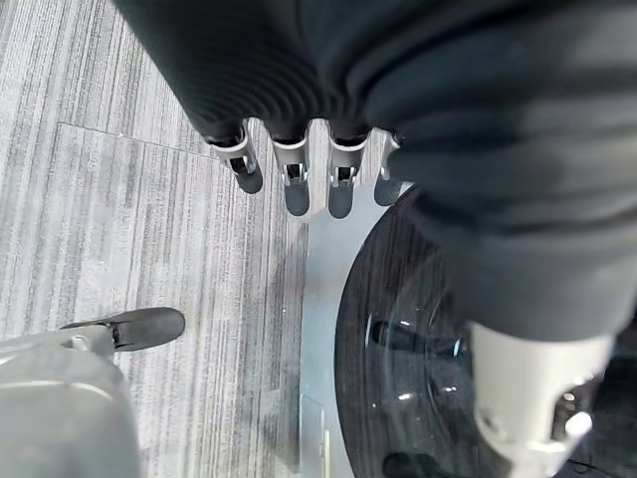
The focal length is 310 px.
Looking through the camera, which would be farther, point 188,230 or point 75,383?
point 188,230

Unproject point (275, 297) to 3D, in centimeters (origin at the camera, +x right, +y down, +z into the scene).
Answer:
(-10.5, 8.0, 62.4)

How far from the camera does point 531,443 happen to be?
0.08 metres

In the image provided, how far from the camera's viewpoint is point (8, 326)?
1.476ft

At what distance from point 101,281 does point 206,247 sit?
170 millimetres

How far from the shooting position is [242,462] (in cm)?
57.8

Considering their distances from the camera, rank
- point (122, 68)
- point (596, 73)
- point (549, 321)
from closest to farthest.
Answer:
point (596, 73)
point (549, 321)
point (122, 68)

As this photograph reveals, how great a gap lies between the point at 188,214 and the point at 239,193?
10.3 centimetres

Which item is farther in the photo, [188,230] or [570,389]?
[188,230]

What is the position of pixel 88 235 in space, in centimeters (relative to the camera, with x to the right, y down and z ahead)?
(-38.5, -3.6, 49.8)

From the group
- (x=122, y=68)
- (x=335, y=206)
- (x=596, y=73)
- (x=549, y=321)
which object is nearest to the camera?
(x=596, y=73)

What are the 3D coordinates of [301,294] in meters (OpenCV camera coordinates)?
(-0.055, 0.077, 0.649)

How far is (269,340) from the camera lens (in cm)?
61.3

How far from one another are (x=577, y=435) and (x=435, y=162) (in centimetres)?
8.5

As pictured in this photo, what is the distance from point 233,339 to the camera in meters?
0.58

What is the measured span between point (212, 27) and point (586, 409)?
0.12 m

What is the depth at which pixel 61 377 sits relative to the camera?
198 millimetres

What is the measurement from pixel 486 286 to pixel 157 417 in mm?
617

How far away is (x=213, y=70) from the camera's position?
0.07 m

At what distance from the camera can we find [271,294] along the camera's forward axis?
2.036 feet

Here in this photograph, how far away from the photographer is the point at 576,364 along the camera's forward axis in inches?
2.62

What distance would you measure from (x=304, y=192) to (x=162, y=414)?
537 millimetres
